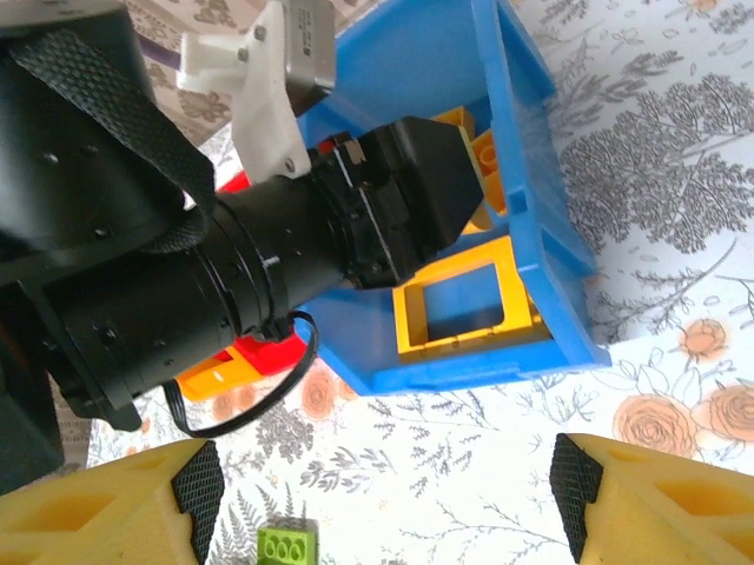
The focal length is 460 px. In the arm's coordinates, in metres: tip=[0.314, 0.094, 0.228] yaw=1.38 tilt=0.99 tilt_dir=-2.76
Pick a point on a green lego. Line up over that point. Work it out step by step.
Green lego: at (278, 546)
Where the gripper would land: (635, 445)
Offset right in the image ≈ -0.283 m
Offset up in the image ≈ -0.075 m
Image right, in the arm's axes = (cos(yaw), sin(yaw)) = (cos(1.38), sin(1.38)) = (0.190, 0.982)
Image up, in the arm's axes = (-sin(yaw), cos(yaw)) = (-0.982, 0.190)
Move = offset right · image right + offset up · image up = -0.283 · (0.190, 0.982) + (-0.075) · (-0.982, 0.190) = (0.020, -0.292) m
Target = tip + move = (0.314, 0.094) + (0.020, -0.292) = (0.334, -0.198) m
Distance to move = √(0.020² + (-0.292)²) = 0.293 m
Lined up to begin with (within 0.02 m)? 0.293 ≥ 0.02, so no
